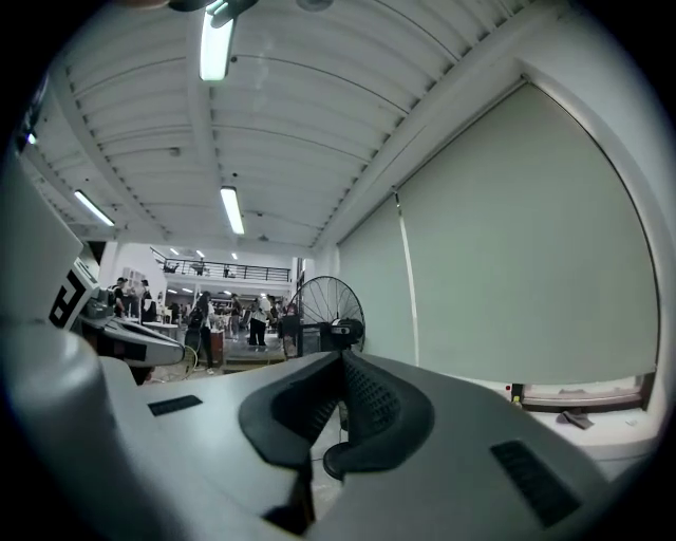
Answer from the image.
**Question:** how far away is the spot at pixel x=375, y=199 from the camera in this shot
**Answer:** 2.15 m

**Question:** What's the distance from my viewpoint to the spot at pixel x=445, y=266?
**Answer:** 1.24 m

**Question:** Estimate depth: the spot at pixel x=442, y=305.
**Answer:** 1.23 m

**Question:** Is the spot at pixel x=418, y=225 less than 2 m away from where the picture was taken?
**Answer:** yep

**Question:** What's the range from the camera to the spot at pixel x=243, y=170?
**Answer:** 1.83 m

**Question:** The spot at pixel x=444, y=187: more than 0.5 m from the lens or not?
**Answer:** yep

**Question:** How far away does the spot at pixel x=224, y=168 sit from the point where this was shot?
**Answer:** 1.73 m

